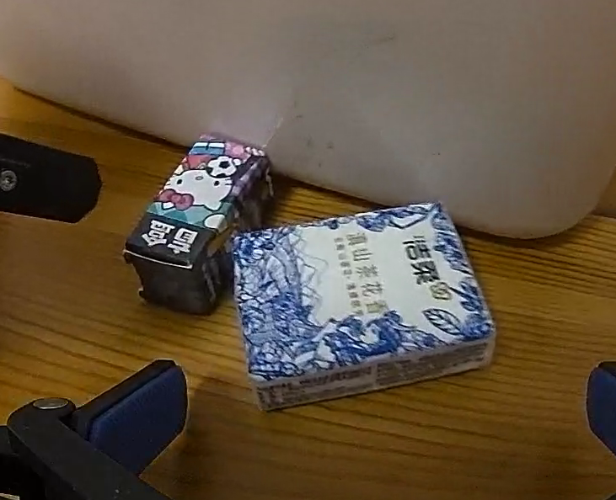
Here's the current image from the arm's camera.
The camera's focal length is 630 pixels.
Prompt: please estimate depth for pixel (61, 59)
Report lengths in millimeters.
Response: 218

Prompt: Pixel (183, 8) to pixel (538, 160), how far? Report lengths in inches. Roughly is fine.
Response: 4

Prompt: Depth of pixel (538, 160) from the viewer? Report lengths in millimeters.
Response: 160

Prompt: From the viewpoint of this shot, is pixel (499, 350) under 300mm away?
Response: yep

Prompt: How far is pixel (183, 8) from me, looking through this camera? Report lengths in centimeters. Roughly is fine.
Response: 17

